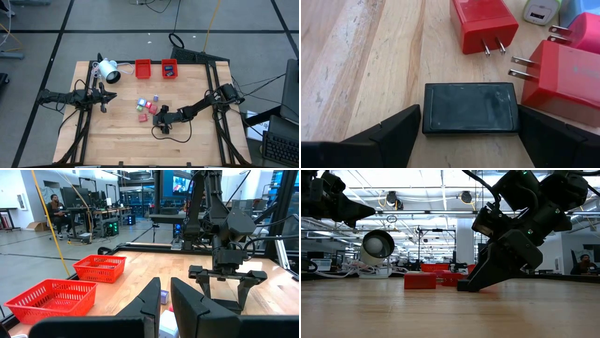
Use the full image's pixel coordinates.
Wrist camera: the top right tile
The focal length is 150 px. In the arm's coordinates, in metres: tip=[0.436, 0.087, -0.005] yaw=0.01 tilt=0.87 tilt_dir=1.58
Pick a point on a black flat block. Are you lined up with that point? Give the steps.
Black flat block: pixel (470, 108)
Spot straight below the gripper: (465, 109)
Error right in the picture ≈ 0.002 m
Error up in the picture ≈ -0.004 m
Picture right, in the arm's axes = (cos(yaw), sin(yaw)) = (cos(0.01), sin(0.01)) = (1.000, 0.010)
Picture up, in the arm's axes = (-sin(yaw), cos(yaw)) = (-0.010, 1.000)
Move = error right × picture right + error up × picture up = 0.002 × (1.000, 0.010) + (-0.004) × (-0.010, 1.000) = (0.002, -0.004) m
Target = tip + move = (0.436, 0.087) + (0.002, -0.004) = (0.438, 0.083) m
Distance to move = √(0.002² + (-0.004)²) = 0.004 m
Lined up (within 0.02 m)? 0.004 < 0.02, so yes
